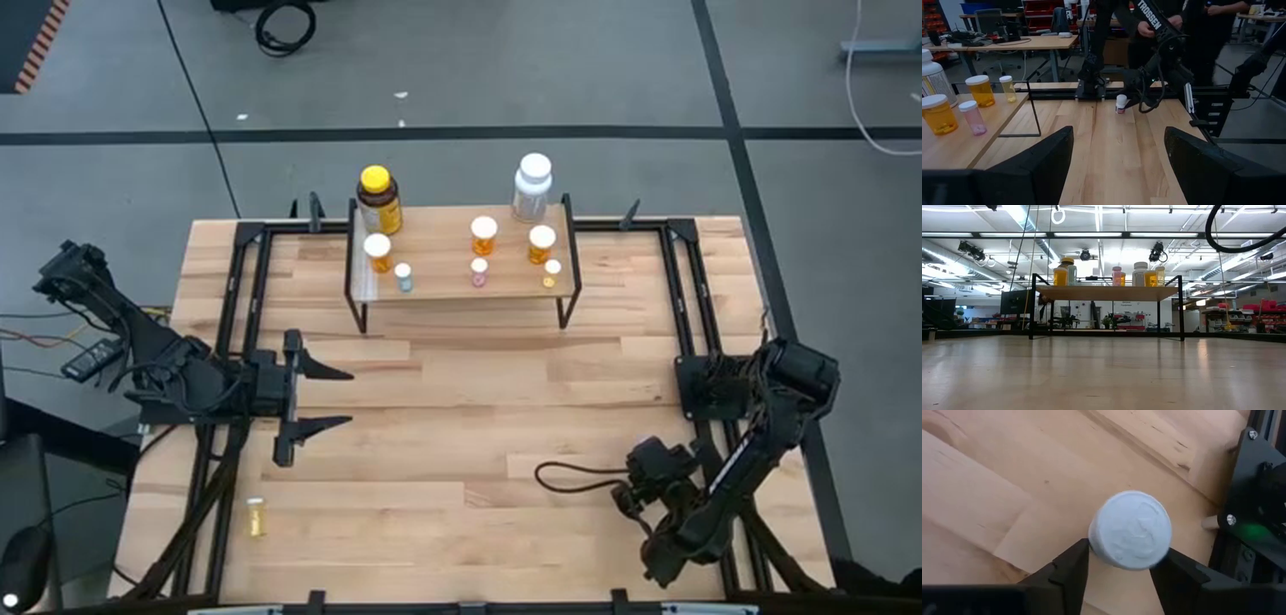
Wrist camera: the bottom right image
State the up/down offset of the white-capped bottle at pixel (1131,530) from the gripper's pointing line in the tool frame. Up: 2.2 cm.
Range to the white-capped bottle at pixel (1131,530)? 7.7 cm.
